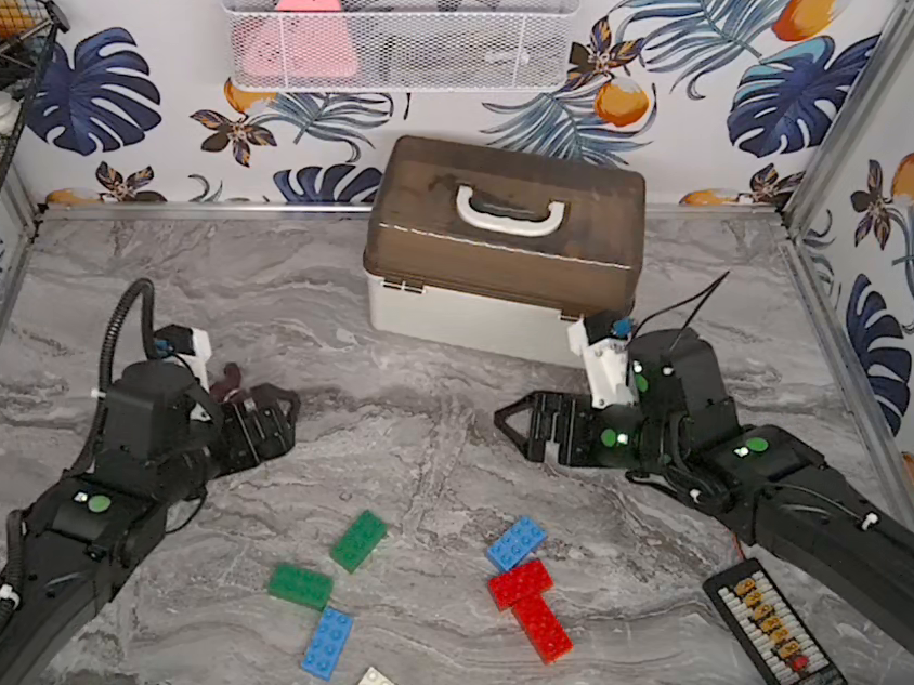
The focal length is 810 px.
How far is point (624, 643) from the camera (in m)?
0.847
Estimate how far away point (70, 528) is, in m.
0.567
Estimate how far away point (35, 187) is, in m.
1.251
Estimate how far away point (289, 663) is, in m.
0.833
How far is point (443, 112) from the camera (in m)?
1.145
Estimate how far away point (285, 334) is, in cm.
109.4
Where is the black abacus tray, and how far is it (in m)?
(753, 603), 0.850 m
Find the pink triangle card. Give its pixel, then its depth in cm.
(297, 40), 89.0 cm
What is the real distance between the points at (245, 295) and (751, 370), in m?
0.687
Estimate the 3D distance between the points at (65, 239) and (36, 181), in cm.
11.3
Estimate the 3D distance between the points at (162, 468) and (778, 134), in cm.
99.0
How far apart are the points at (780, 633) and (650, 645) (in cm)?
12.9
